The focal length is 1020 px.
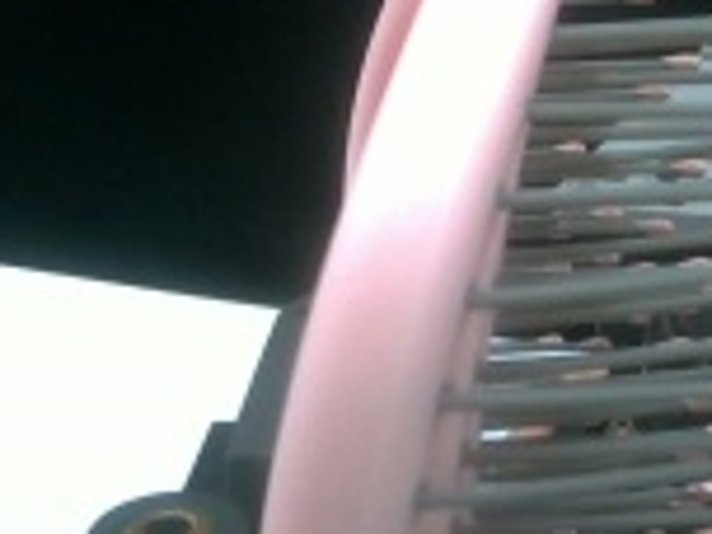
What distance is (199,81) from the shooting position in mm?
1249

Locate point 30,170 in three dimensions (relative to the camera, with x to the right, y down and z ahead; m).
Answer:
(-0.428, -0.126, 1.378)

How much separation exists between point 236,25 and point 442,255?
1.19 m

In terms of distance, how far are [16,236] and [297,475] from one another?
4.729 ft

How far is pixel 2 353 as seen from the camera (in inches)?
19.64

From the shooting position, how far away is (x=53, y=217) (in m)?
1.40

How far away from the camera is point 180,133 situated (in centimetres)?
128.2

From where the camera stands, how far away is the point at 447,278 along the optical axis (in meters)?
0.06

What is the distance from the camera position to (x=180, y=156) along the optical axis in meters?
1.29

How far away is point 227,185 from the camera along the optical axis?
50.77 inches

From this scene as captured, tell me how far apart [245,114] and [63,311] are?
733 millimetres

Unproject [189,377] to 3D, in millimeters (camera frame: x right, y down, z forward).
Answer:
(-78, 53, 488)

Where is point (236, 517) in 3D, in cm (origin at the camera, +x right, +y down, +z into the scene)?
(-0.9, 1.9, 7.6)

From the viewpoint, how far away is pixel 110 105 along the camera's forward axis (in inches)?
51.21

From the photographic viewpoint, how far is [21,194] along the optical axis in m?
1.40
